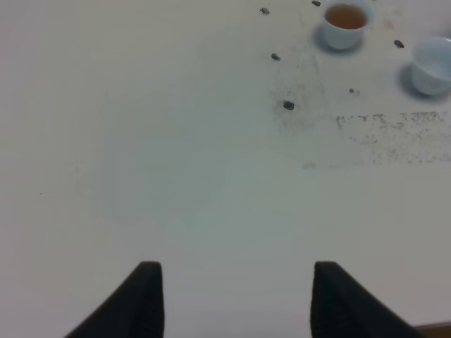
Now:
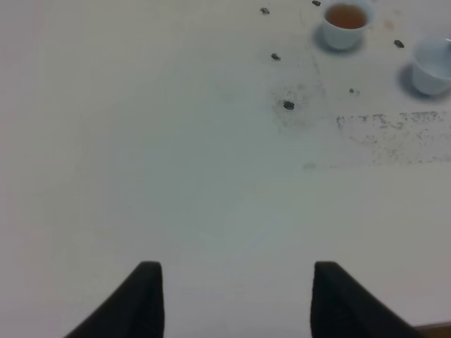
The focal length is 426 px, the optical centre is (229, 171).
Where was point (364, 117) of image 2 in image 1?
[364, 117]
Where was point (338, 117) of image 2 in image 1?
[338, 117]
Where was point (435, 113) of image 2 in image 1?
[435, 113]
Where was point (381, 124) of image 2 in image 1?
[381, 124]
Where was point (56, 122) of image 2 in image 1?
[56, 123]
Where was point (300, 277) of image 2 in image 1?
[300, 277]
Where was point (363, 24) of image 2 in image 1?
[364, 25]
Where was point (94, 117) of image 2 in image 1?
[94, 117]
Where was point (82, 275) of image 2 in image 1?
[81, 275]
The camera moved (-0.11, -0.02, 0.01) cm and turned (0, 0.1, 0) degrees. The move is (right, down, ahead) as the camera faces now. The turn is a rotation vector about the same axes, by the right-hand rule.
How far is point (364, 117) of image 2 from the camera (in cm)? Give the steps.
Match in image 1: (364, 117)
Lens distortion: small
With the camera's turn undone = (364, 117) rotated by (0, -0.1, 0) degrees = (363, 117)
Parallax in x = 363 − 364 = -1 px, too small to triangulate
Estimated depth ≈ 42.7 cm
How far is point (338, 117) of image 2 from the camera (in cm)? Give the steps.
Match in image 1: (338, 117)
Lens distortion: small
With the camera's turn undone = (338, 117) rotated by (0, -0.1, 0) degrees = (337, 117)
Parallax in x = 337 − 338 = -1 px, too small to triangulate
Estimated depth ≈ 42.6 cm
